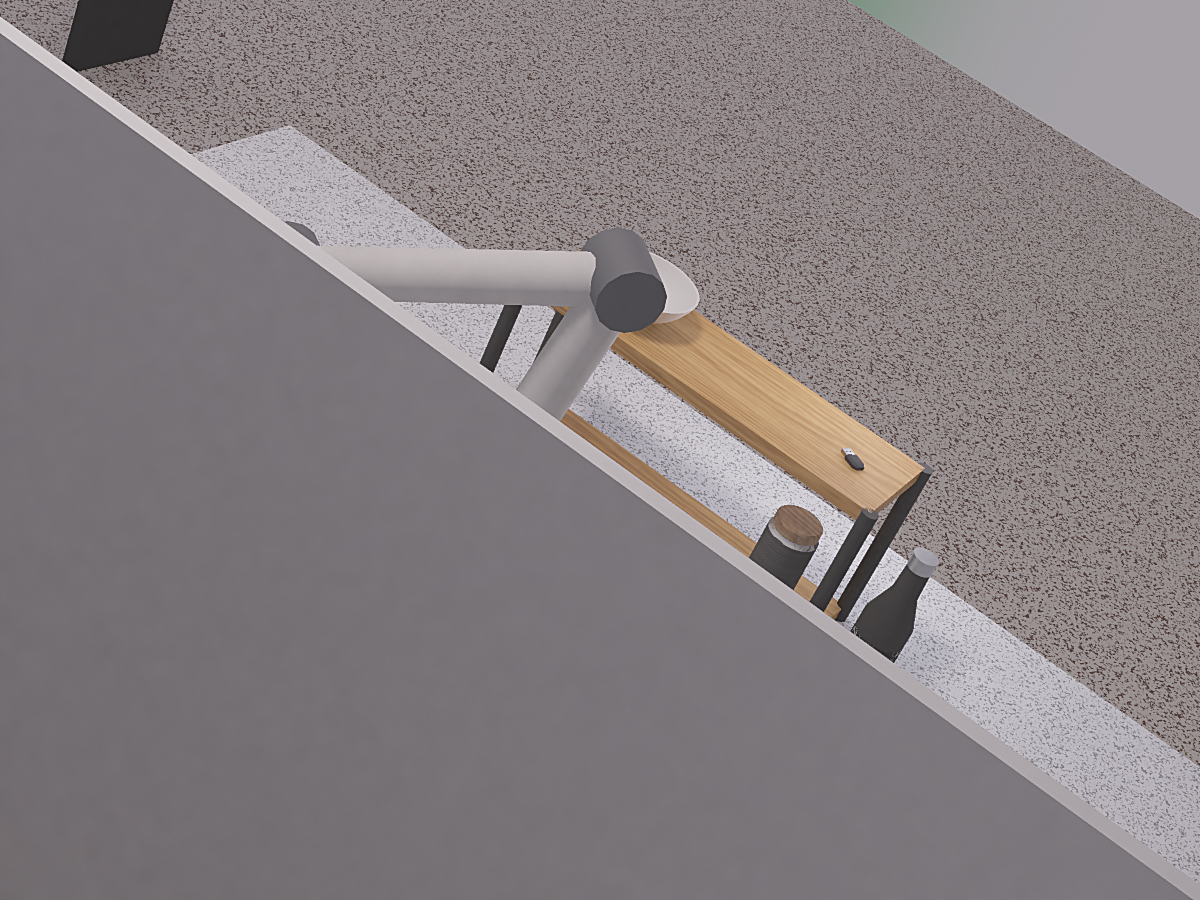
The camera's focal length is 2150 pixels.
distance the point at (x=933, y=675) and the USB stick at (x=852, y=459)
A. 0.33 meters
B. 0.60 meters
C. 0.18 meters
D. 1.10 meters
A

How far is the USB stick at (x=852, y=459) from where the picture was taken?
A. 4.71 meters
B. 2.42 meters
B

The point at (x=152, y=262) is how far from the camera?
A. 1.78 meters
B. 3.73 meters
A

